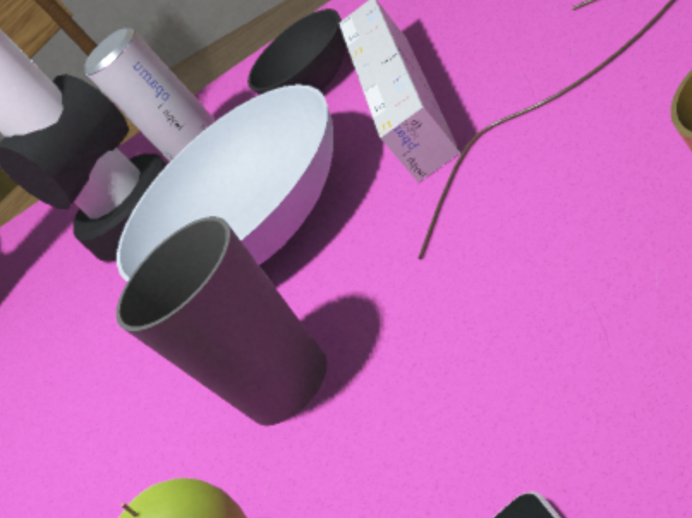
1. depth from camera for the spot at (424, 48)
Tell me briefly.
About 97.6 cm from the camera.
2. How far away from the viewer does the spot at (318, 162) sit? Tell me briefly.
Roughly 85.7 cm from the viewpoint.
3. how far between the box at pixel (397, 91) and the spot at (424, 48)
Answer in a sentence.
It's about 13.8 cm.
